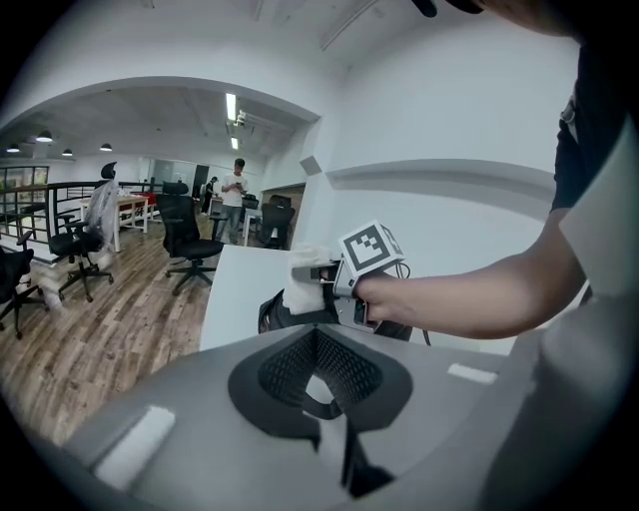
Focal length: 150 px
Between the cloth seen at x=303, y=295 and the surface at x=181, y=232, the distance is 183.2 centimetres.
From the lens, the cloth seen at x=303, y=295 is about 29.4 centimetres away.
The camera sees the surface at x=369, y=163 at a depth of 99.5 centimetres.
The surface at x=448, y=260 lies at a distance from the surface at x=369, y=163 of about 84.9 centimetres.
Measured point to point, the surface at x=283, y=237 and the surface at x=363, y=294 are 236.9 centimetres apart.
